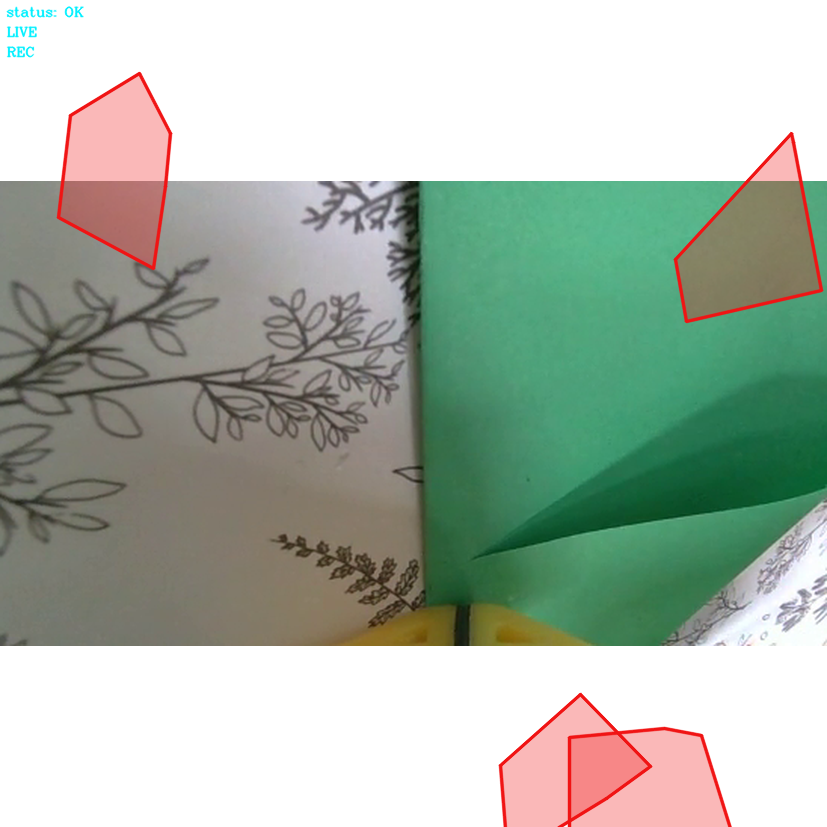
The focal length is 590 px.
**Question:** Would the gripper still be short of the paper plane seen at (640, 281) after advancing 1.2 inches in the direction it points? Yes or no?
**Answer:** no

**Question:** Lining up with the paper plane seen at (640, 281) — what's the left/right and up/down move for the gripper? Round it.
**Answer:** right 1 inch and up 2 inches

